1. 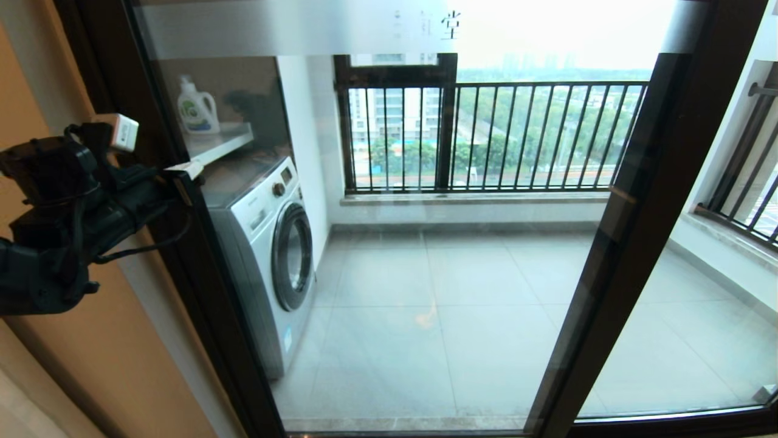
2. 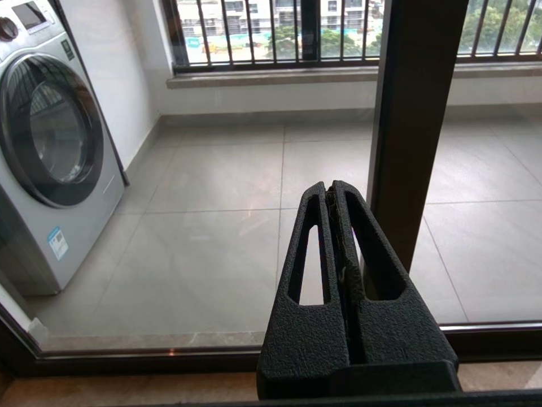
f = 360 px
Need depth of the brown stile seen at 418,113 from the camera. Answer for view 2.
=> 54 cm
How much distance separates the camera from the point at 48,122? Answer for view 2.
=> 123 cm
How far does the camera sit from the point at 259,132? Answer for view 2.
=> 205 cm
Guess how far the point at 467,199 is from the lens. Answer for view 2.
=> 152 cm
